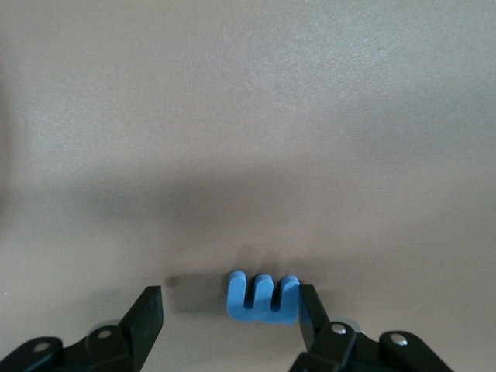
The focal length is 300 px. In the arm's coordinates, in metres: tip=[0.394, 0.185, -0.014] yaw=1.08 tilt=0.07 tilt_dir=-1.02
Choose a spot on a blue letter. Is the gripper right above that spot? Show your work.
Blue letter: at (263, 297)
Going straight down, the gripper lands at: (229, 296)
Error right in the image ≈ 0.019 m
Error up in the image ≈ 0.008 m
Image right, in the arm's axes = (cos(yaw), sin(yaw)) = (cos(1.08), sin(1.08)) = (0.471, 0.882)
Image up, in the arm's axes = (-sin(yaw), cos(yaw)) = (-0.882, 0.471)
Move = error right * image right + error up * image up = 0.019 * (0.471, 0.882) + 0.008 * (-0.882, 0.471) = (0.002, 0.021) m
Target = tip + move = (0.394, 0.185) + (0.002, 0.021) = (0.396, 0.206) m
Length of the move = sqrt(0.002^2 + 0.021^2) = 0.021 m
Lined up (within 0.02 m)? 0.021 >= 0.02, so no
